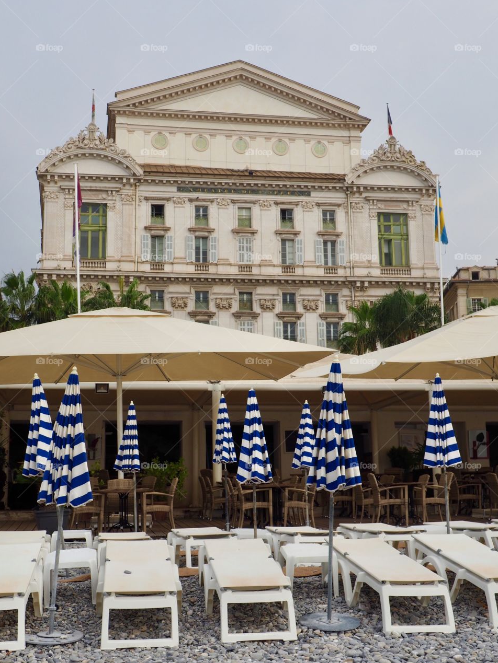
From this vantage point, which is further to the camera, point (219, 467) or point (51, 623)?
point (219, 467)

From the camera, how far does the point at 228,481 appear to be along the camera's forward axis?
41.2 feet

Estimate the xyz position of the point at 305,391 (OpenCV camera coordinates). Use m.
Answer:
(1.32, 1.39, 15.72)

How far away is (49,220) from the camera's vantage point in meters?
38.5

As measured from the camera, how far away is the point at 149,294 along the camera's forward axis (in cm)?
3574

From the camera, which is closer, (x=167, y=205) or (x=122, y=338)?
(x=122, y=338)

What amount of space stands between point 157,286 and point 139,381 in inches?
1098

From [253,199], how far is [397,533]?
3467 centimetres

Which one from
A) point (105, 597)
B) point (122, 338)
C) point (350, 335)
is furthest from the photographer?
point (350, 335)

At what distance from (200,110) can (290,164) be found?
6.72 m

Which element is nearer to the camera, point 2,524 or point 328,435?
point 328,435

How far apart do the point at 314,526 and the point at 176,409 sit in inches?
259

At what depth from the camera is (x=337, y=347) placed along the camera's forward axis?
38349 millimetres

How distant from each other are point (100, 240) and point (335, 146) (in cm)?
1668

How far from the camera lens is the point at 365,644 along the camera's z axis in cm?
530

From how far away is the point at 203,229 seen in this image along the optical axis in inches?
1576

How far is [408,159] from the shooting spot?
41776 millimetres

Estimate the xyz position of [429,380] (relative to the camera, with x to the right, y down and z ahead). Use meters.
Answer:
(3.49, 0.95, 13.11)

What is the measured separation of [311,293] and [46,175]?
16824mm

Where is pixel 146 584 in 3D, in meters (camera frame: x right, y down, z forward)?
(-0.82, 2.03, 5.42)

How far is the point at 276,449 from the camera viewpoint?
64.4ft

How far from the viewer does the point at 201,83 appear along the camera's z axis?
43.3 metres

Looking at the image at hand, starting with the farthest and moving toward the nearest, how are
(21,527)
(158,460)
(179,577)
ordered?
(158,460) → (21,527) → (179,577)
